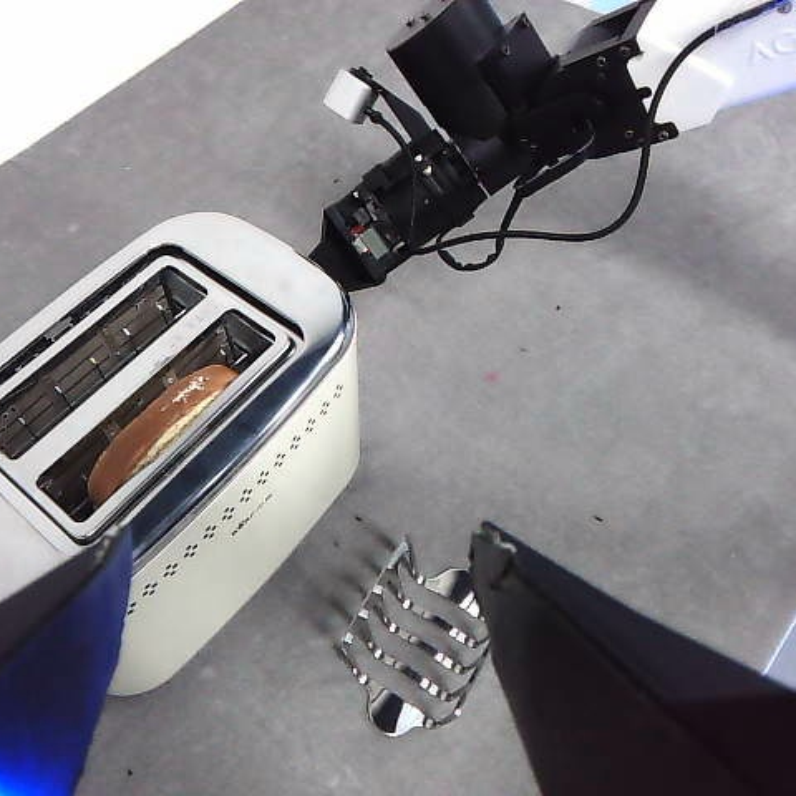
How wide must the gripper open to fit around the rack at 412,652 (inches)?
3 in wide.
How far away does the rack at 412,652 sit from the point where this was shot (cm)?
Roughly 49 cm from the viewpoint.
